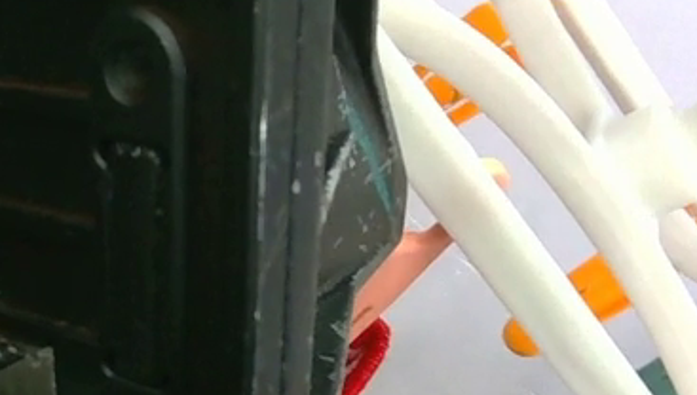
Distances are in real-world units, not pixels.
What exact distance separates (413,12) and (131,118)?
108 millimetres

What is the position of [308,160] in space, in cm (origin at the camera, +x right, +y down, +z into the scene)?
(-0.3, -0.3, 6.7)

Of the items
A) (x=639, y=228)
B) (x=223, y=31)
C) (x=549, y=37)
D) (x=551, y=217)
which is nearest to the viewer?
(x=223, y=31)

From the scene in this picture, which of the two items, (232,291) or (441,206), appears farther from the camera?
(441,206)

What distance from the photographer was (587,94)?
207 mm

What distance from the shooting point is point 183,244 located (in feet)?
0.22

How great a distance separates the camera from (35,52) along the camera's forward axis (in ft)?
0.22

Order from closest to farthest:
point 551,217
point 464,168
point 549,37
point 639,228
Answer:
point 464,168 < point 639,228 < point 549,37 < point 551,217

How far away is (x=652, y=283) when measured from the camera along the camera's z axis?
190 mm

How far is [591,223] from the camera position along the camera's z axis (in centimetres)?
18.7

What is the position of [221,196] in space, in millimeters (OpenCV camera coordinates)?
(-10, 0, 63)

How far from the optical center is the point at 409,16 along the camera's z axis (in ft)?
0.54

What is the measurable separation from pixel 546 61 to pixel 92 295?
16.1 cm

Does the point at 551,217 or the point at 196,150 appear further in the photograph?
the point at 551,217

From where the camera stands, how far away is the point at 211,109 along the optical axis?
6.1cm

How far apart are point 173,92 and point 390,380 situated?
0.62 metres

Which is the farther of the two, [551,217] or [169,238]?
[551,217]

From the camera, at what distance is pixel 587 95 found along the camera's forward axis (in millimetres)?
207

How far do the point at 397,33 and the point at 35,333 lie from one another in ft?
0.35

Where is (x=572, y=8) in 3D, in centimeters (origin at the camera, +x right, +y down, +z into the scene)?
(5.7, -4.9, 23.2)

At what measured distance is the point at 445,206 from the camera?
14.7 cm

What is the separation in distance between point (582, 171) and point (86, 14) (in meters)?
0.14

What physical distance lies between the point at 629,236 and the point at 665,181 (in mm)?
16
